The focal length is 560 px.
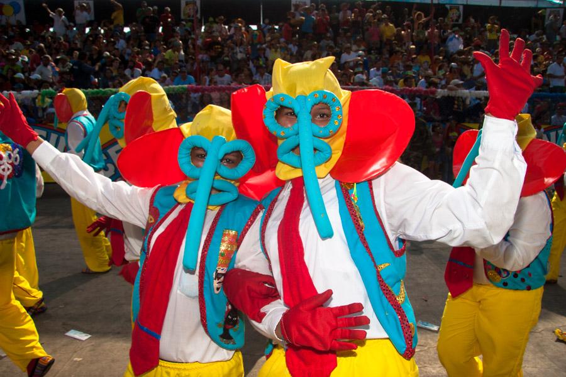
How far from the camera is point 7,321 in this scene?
11.8ft

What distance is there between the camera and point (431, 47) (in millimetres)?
12312

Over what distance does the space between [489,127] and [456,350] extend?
183cm

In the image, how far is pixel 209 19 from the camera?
13.9 metres

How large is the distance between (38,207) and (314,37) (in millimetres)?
7471

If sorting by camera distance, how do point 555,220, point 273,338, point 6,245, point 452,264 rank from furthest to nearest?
point 555,220 > point 6,245 > point 452,264 > point 273,338

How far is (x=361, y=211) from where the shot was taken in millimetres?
2064

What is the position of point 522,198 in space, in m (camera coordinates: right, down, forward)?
(1.24, 0.05, 2.87)

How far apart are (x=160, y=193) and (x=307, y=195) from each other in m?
0.99

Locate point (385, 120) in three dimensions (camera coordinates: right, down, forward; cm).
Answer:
(40, -26, 214)

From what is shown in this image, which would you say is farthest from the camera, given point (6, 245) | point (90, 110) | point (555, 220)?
point (90, 110)

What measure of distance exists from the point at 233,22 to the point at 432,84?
233 inches

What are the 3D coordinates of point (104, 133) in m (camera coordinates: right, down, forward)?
(-2.72, -0.84, 8.45)

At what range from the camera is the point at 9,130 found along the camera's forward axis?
2729 millimetres

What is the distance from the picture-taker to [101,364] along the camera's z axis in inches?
159

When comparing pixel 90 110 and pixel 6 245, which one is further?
pixel 90 110

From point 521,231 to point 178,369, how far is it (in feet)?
5.98

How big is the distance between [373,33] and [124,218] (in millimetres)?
11370

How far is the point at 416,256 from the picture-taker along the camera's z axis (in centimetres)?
632

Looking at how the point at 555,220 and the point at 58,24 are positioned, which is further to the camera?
the point at 58,24

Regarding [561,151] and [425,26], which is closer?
[561,151]

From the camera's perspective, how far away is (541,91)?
10125 millimetres

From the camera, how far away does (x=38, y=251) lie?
21.8ft
